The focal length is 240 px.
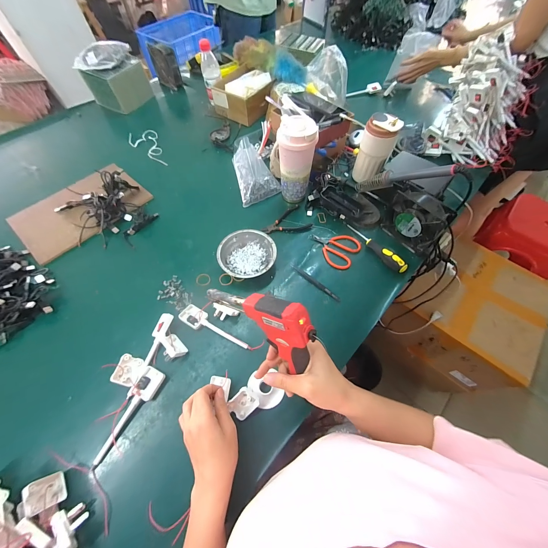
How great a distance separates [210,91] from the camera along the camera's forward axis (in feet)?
2.613

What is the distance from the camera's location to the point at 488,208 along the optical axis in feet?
3.026

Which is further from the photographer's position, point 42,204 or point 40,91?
point 40,91

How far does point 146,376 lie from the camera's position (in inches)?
16.69

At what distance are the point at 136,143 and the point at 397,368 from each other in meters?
1.348

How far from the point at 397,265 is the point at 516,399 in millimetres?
1163

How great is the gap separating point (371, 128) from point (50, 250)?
811 mm

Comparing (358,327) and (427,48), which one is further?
(427,48)

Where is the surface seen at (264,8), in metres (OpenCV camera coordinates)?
(-0.044, -1.220, 1.093)

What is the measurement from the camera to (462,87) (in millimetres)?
648

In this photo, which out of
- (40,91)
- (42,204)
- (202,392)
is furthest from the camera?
(40,91)

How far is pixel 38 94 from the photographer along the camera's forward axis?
140.7 centimetres

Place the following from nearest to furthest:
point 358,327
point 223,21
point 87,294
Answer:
point 358,327
point 87,294
point 223,21

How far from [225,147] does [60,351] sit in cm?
67.4

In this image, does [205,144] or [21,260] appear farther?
[205,144]

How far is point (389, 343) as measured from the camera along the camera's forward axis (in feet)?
3.566

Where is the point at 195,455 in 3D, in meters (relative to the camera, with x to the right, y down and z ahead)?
(-0.106, 0.243, 0.320)

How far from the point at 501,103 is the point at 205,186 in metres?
0.848

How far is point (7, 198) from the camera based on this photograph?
0.657 metres

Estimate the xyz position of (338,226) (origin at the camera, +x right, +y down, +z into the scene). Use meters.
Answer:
(0.163, -0.119, 0.603)

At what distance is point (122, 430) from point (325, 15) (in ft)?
5.676

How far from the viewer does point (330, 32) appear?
46.94 inches

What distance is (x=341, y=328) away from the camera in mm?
465
